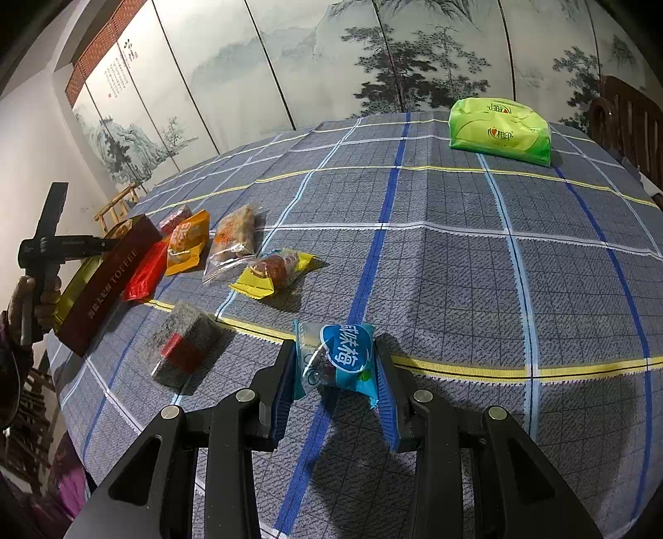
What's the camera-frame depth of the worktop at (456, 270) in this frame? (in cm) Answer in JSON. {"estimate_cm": 15.0}
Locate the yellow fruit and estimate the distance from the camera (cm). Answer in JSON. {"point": null, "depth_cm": null}
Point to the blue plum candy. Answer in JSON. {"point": [338, 359]}
